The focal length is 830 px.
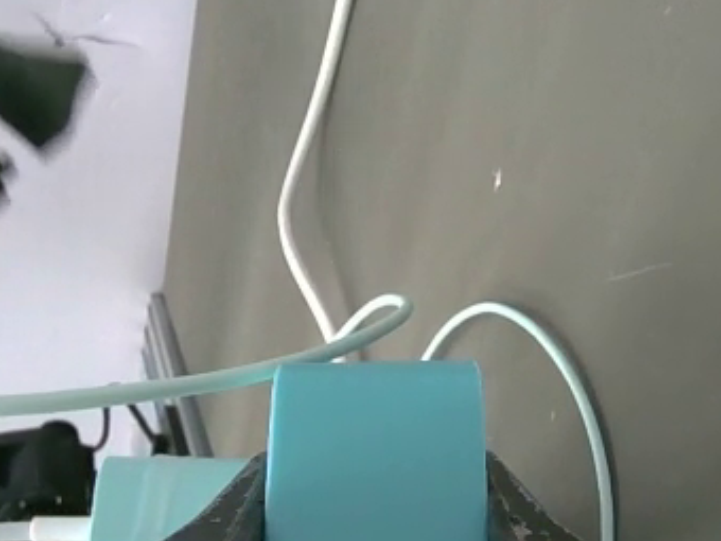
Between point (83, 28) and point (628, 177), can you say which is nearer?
point (628, 177)

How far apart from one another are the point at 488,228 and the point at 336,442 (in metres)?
0.160

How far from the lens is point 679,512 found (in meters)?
0.178

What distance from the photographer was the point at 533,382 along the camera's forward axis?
23.6cm

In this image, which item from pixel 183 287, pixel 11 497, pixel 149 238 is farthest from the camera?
pixel 149 238

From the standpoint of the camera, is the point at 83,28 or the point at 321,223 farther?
the point at 83,28

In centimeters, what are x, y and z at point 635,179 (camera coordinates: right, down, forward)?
(6.7, -2.2, 20.4)

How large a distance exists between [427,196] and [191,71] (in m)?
0.535

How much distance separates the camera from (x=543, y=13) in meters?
0.248

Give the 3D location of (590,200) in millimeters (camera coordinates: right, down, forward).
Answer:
(61, -18, 219)

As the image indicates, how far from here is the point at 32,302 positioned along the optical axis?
2.976ft

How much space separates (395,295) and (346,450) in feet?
0.683

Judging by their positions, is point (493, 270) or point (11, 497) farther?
point (11, 497)

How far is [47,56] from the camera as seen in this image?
1.304 ft

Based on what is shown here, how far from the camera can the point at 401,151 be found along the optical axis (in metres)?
0.336

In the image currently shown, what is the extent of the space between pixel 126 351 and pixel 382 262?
0.682m

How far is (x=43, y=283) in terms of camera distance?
35.50 inches

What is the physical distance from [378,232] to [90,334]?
0.672 metres

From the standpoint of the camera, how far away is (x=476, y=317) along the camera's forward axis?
0.271 meters

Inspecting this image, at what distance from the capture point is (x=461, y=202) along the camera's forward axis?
0.286 meters

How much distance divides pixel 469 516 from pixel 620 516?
0.101 meters

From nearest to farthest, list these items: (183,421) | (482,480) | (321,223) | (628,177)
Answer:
(482,480) → (628,177) → (321,223) → (183,421)

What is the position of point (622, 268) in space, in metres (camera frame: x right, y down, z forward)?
(0.065, 0.000, 0.205)
